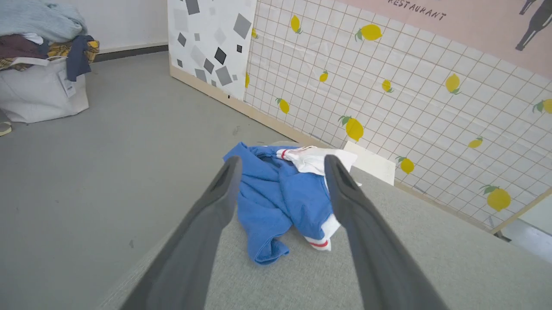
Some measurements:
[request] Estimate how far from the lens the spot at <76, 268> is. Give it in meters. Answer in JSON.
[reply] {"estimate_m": 0.499}
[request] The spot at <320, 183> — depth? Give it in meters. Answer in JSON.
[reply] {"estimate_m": 0.316}
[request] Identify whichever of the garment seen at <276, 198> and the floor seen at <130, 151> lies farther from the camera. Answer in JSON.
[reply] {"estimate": "floor"}
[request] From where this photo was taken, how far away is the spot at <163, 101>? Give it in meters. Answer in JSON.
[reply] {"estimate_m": 1.145}
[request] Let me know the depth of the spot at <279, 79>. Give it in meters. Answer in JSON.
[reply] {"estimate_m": 0.964}
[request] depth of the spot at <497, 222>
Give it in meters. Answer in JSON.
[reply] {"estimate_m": 0.780}
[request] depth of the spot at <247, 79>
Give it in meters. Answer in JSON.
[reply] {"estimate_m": 1.053}
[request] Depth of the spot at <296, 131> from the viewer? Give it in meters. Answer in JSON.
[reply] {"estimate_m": 1.058}
